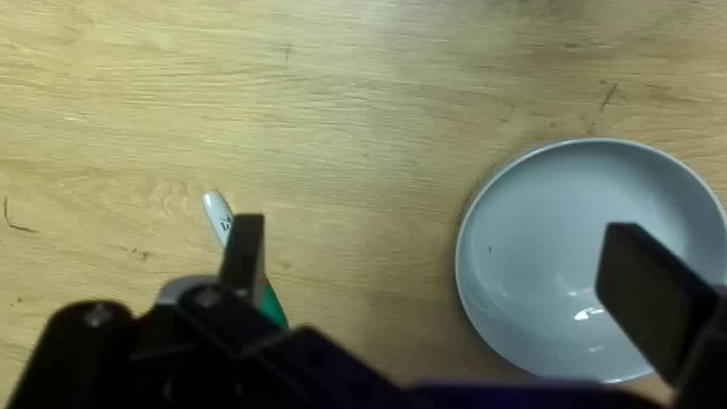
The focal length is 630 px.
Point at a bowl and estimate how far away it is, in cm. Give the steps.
Pixel: (581, 184)
Endpoints: (498, 351), (675, 159)
Size in pixels = sqrt((675 - 498)^2 + (351 - 159)^2) = 261 px
True size: about 18.1 cm
Distance from the camera = focal length * true size / size in pixels = 630 * 18.1 / 261 = 43.7 cm
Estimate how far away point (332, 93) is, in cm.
49.1
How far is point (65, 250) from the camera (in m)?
0.568
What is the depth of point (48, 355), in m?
0.099
